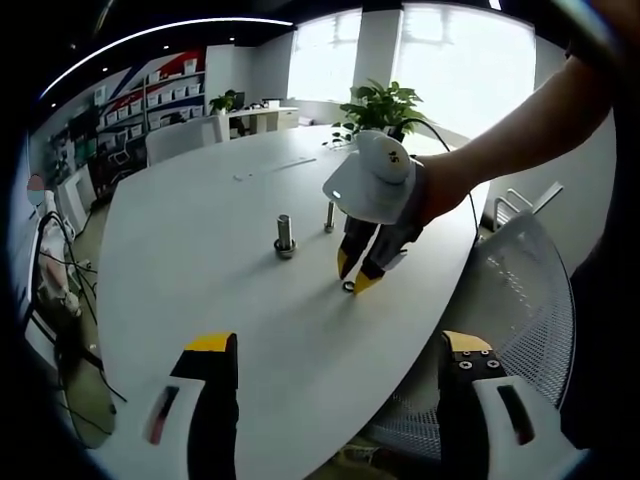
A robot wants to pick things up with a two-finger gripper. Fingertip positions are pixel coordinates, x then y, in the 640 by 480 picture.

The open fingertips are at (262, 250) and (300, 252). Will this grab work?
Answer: No

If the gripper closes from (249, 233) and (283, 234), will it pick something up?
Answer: No

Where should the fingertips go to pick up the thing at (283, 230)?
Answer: [[269, 233], [298, 239]]

